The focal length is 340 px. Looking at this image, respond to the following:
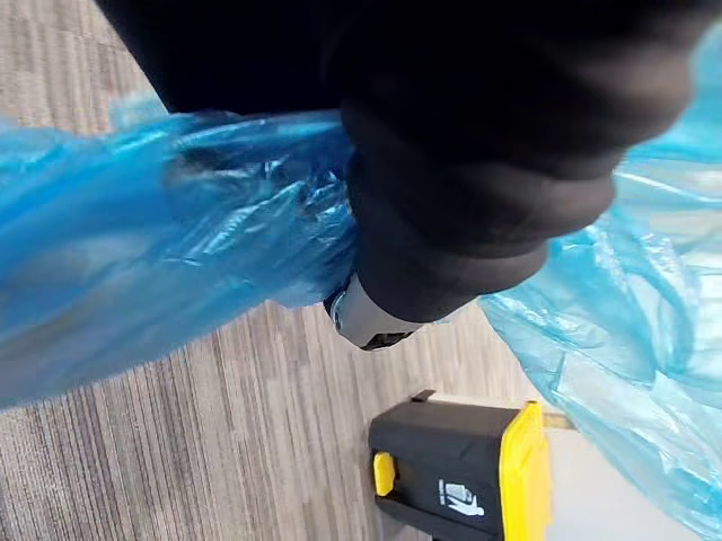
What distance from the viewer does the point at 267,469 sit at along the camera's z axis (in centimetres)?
78.7

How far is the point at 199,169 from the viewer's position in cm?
8.3

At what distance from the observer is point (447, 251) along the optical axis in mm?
72

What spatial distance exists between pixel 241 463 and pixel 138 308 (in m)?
0.78

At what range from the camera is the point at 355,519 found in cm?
93.4

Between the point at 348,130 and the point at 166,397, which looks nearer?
the point at 348,130

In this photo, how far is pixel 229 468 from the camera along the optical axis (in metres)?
0.72

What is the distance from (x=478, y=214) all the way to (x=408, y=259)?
0.02 meters

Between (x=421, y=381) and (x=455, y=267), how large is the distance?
4.057ft

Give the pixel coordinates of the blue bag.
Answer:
[169,247]

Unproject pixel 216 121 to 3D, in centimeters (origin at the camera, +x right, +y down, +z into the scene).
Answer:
(-3.5, -3.6, 7.8)

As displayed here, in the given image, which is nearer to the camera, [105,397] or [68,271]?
[68,271]

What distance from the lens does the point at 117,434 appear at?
1.883 ft

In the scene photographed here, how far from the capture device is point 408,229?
2.84 inches

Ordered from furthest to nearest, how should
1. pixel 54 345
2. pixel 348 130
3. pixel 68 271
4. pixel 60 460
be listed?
pixel 60 460, pixel 54 345, pixel 68 271, pixel 348 130

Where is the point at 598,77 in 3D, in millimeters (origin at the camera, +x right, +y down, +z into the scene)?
(27, -24, 40)

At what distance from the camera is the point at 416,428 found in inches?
39.61
